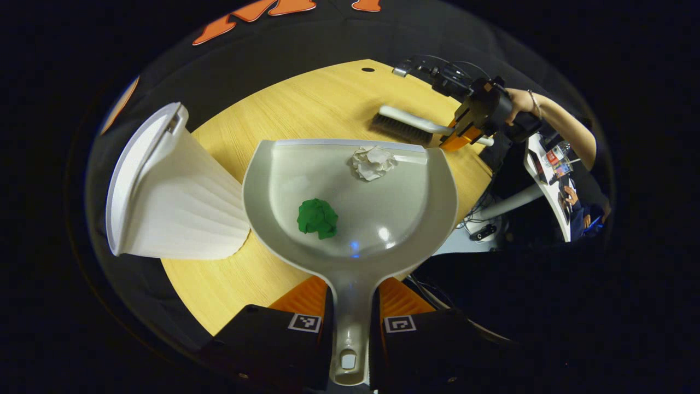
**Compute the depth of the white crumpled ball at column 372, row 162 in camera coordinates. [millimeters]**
approximately 163 millimeters

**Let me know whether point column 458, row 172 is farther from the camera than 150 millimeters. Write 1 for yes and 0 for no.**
1

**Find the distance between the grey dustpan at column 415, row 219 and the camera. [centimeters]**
approximately 15.6 centimeters

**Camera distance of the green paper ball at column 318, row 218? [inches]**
approximately 6.0 inches

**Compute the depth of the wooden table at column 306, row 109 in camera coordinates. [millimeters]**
approximately 344 millimeters

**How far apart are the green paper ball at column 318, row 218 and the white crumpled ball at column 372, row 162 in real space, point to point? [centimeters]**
approximately 7.8 centimeters

